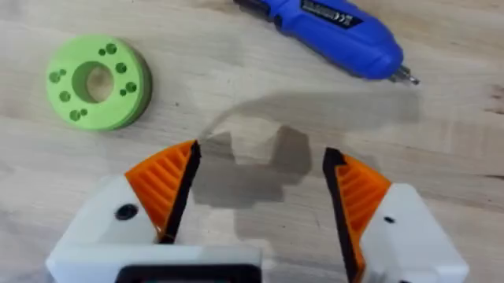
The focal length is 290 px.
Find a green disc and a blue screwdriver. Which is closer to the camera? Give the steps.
Green disc: pixel (91, 52), depth ≈ 25.4 cm
Blue screwdriver: pixel (335, 27), depth ≈ 22.7 cm
Depths: 22.7 < 25.4
Closer to the camera: blue screwdriver
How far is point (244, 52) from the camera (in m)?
0.271
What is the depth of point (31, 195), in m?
0.282
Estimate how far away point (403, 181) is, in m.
0.273
